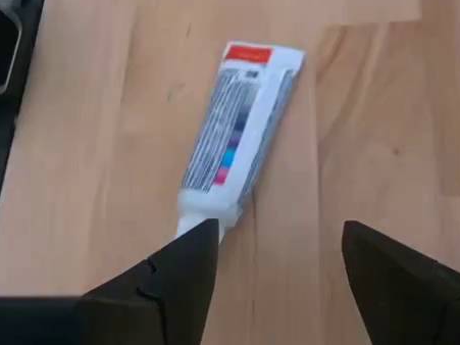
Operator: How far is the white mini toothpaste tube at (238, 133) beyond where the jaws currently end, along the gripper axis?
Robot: 1.3in
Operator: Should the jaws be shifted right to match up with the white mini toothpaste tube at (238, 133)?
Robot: no
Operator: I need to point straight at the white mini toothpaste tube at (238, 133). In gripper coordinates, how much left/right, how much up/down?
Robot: left: 0.7in and up: 1.0in
